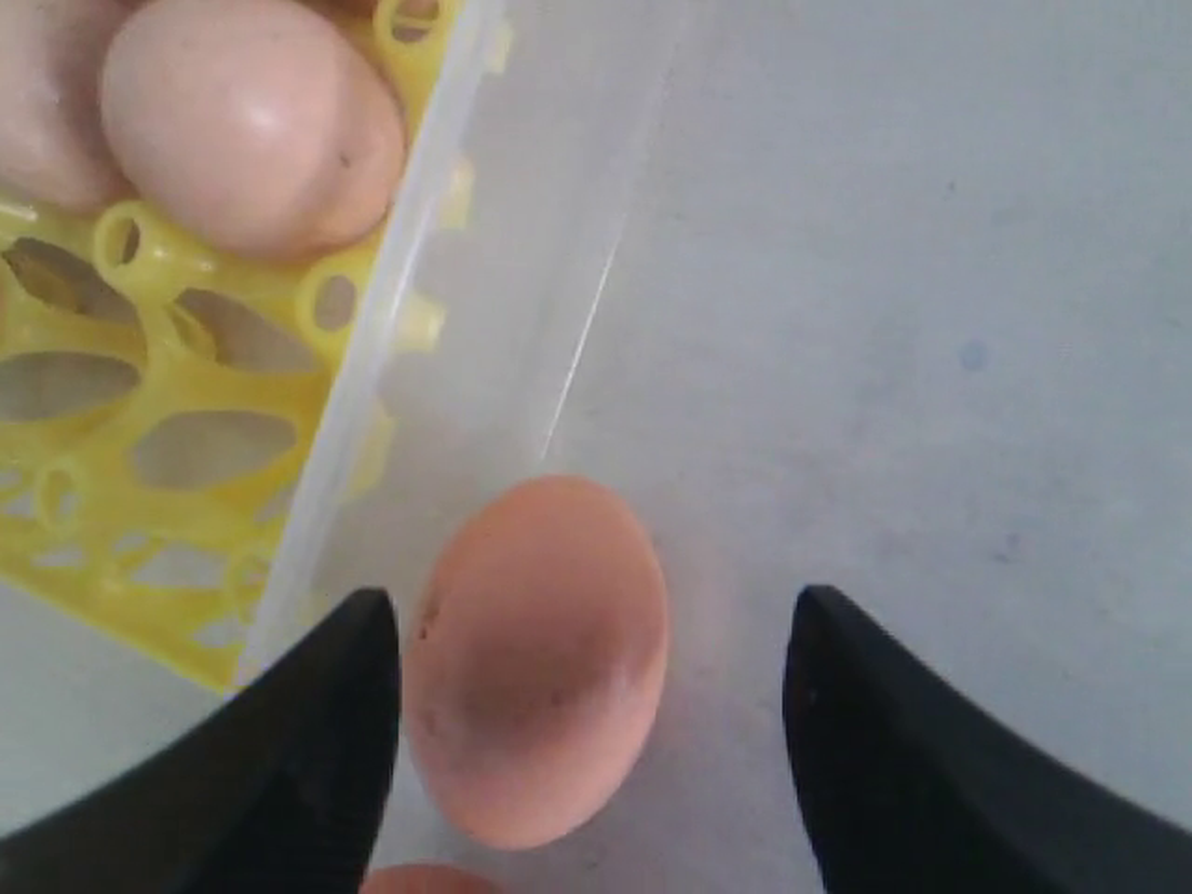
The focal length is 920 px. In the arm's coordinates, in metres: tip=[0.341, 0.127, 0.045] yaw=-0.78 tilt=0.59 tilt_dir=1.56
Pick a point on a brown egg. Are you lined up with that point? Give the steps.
Brown egg: pixel (56, 159)
Where the gripper would land: (621, 636)
Error right in the picture ~ -0.099 m
Error up in the picture ~ 0.074 m
Picture right, in the arm's axes = (cos(yaw), sin(yaw)) = (cos(-0.78), sin(-0.78)) = (0.711, -0.703)
Picture up, in the arm's axes = (-sin(yaw), cos(yaw)) = (0.703, 0.711)
Move = error right * picture right + error up * picture up = -0.099 * (0.711, -0.703) + 0.074 * (0.703, 0.711) = (-0.018, 0.122) m
Goal = tip + move = (0.341, 0.127) + (-0.018, 0.122) = (0.323, 0.249) m
Length of the move = sqrt((-0.018)**2 + 0.122**2) = 0.123 m
Lined up (within 0.02 m)? 0.123 >= 0.02, so no
